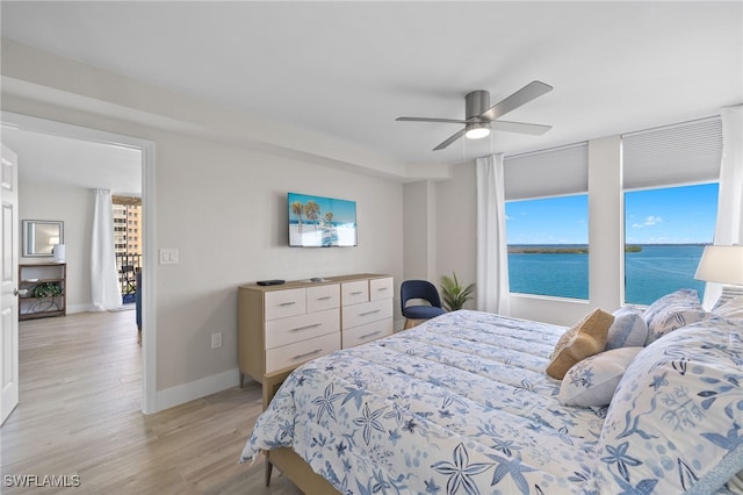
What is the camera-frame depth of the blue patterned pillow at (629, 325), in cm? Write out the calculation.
Opposite edges: (627, 305), (627, 347)
Physical span across the line of sight ≈ 20.0 cm
Apparent span = 347 − 305 = 42 px
Focal length ≈ 310 px
Distance = focal length × physical span ÷ apparent span = 310 × 20.0 ÷ 42 = 147.6 cm
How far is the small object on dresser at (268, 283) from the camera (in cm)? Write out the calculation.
Opposite edges: (256, 284), (285, 281)
Physical span across the line of sight ≈ 29.5 cm
Apparent span = √((285 − 256)² + (284 − 281)²) = 29 px
Distance = focal length × physical span ÷ apparent span = 310 × 29.5 ÷ 29 = 315.3 cm
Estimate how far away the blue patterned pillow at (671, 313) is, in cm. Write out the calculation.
Opposite edges: (646, 339), (706, 312)
Physical span across the line of sight ≈ 32.0 cm
Apparent span = √((706 − 646)² + (339 − 312)²) = 66 px
Distance = focal length × physical span ÷ apparent span = 310 × 32.0 ÷ 66 = 150.3 cm
